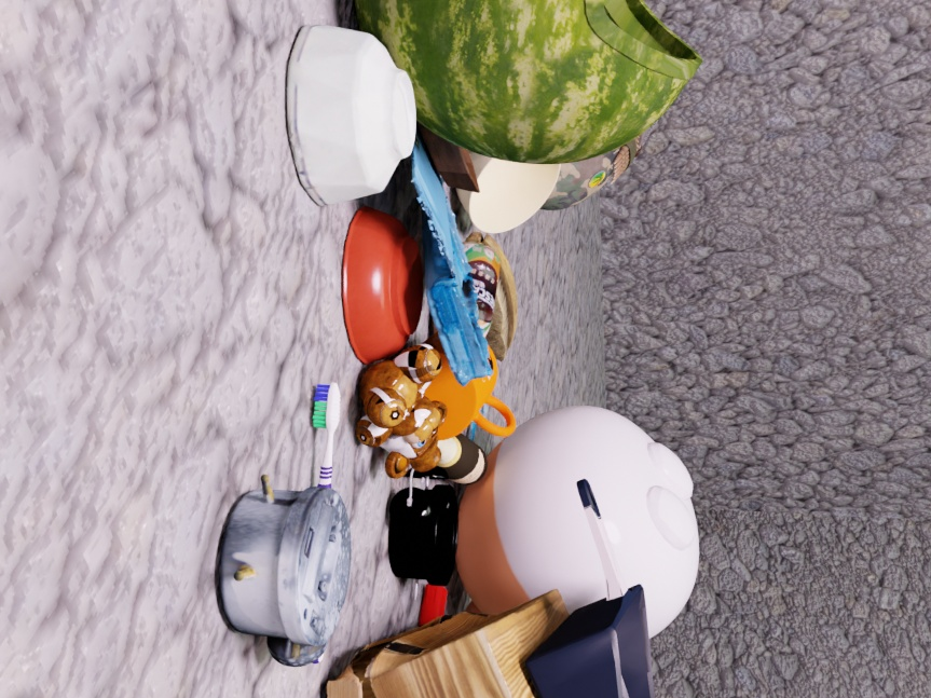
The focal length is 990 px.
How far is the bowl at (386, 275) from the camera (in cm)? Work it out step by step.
Opposite edges: (368, 206), (367, 364)
Real span across the line of sight ≈ 12.2 cm
Span in the image = √((368 - 367)² + (364 - 206)²) = 158 px
Distance = focal length · real span / span in the image = 990 · 12.2 / 158 = 76.4 cm
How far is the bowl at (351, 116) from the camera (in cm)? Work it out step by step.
Opposite edges: (337, 26), (337, 203)
Real span across the line of sight ≈ 11.6 cm
Span in the image = 203 - 26 = 177 px
Distance = focal length · real span / span in the image = 990 · 11.6 / 177 = 64.9 cm
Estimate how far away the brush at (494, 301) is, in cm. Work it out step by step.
Opposite edges: (478, 231), (501, 360)
Real span across the line of sight ≈ 14.5 cm
Span in the image = √((501 - 478)² + (360 - 231)²) = 131 px
Distance = focal length · real span / span in the image = 990 · 14.5 / 131 = 109.6 cm
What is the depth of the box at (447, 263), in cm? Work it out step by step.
Opposite edges: (416, 142), (470, 380)
Real span across the line of sight ≈ 20.1 cm
Span in the image = √((470 - 416)² + (380 - 142)²) = 244 px
Distance = focal length · real span / span in the image = 990 · 20.1 / 244 = 81.6 cm
